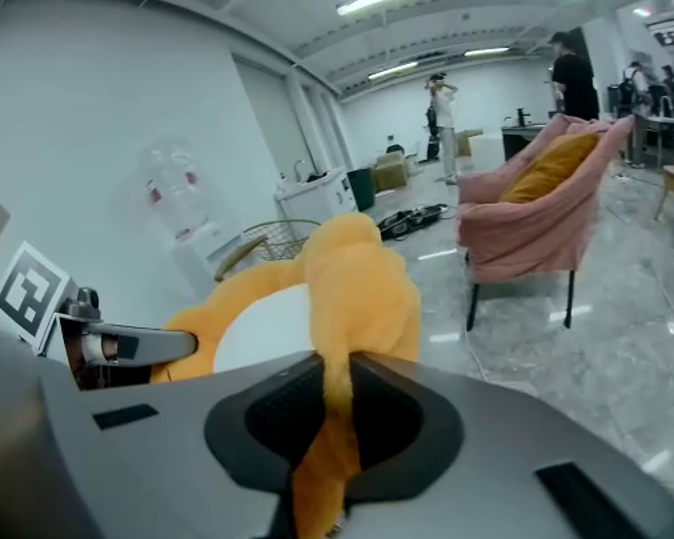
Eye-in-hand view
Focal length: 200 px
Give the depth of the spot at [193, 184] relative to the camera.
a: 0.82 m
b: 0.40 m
a
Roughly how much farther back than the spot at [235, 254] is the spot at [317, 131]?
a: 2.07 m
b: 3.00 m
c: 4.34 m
a
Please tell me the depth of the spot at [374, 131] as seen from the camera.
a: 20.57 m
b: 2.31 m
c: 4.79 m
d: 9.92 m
c
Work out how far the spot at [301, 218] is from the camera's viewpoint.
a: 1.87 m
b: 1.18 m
a
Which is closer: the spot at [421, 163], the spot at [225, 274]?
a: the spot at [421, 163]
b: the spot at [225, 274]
b
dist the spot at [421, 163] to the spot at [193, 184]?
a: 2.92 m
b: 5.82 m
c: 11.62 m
b
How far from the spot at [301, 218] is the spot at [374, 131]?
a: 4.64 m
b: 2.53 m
a
